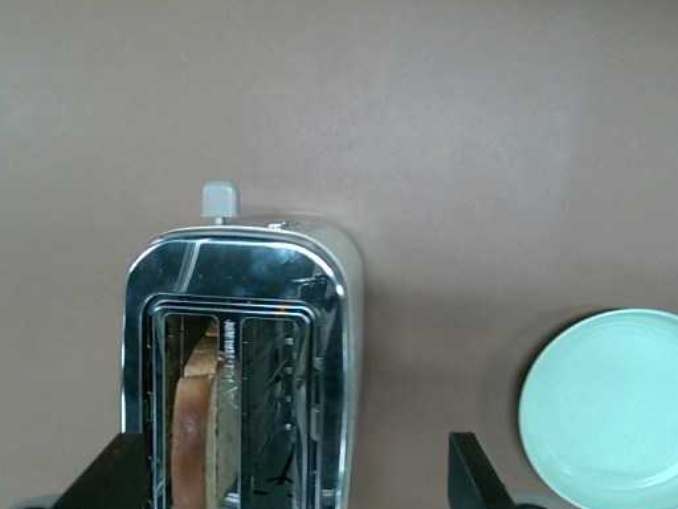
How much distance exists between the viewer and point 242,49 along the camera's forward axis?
0.490 metres

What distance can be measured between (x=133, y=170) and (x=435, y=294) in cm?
32.6

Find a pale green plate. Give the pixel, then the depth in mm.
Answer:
(633,412), 487 mm

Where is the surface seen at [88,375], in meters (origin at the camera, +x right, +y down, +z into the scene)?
(-0.267, 0.129, 0.540)

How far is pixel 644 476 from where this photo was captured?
0.492m

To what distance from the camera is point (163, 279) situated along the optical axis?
328 millimetres

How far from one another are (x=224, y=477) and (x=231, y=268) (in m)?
0.137

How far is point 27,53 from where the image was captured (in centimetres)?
51.0

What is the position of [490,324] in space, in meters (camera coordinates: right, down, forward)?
(0.146, 0.067, 0.496)

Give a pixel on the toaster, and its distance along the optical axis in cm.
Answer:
[335,310], 32.2 cm

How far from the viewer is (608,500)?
49.0cm

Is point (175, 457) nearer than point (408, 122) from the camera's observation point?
Yes

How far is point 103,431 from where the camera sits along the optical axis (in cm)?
54.5

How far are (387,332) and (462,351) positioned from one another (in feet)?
0.247

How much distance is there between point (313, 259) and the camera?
1.045ft

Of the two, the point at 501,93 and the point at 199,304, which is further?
the point at 501,93

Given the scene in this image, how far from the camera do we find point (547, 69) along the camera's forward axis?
1.533 ft

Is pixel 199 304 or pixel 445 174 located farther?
pixel 445 174

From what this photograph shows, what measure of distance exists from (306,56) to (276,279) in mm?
263
